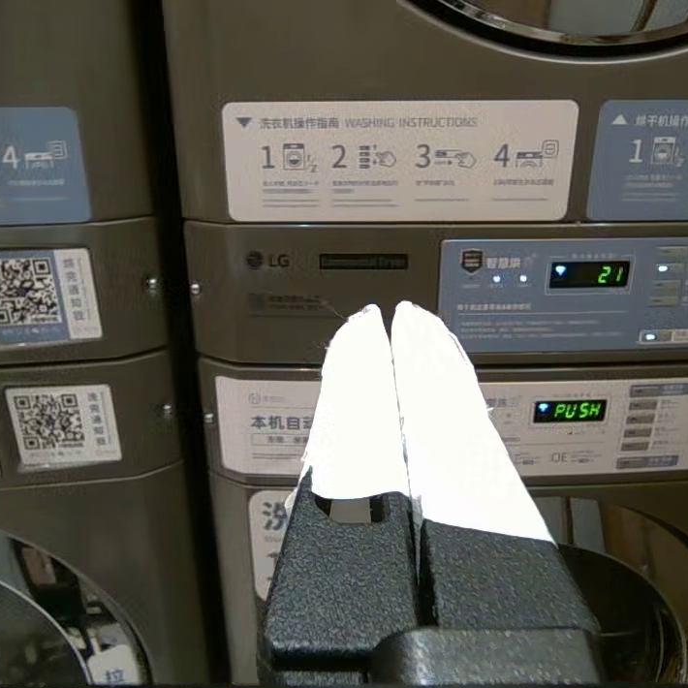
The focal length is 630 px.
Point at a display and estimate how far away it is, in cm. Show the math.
Pixel: (589, 275)
Opposite edges: (549, 275), (629, 274)
Apparent span = √((629 - 549)² + (275 - 274)²) = 80 px
Real span ≈ 7.0 cm
Depth = focal length × real span / apparent span = 630 × 7.0 / 80 = 55.1 cm
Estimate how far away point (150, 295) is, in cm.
59.0
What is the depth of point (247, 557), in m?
0.665
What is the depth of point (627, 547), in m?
0.672
